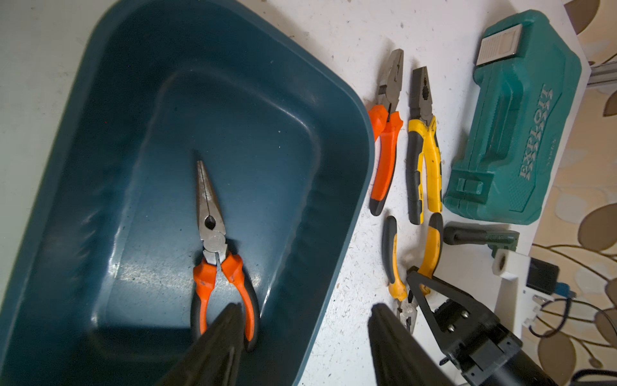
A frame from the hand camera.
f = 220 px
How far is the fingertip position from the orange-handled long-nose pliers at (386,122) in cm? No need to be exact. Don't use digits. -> Twenty centimetres
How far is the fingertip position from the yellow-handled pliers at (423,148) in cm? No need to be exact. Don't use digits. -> Twenty-four centimetres
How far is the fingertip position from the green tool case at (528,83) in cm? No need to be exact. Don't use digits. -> Thirty-seven centimetres
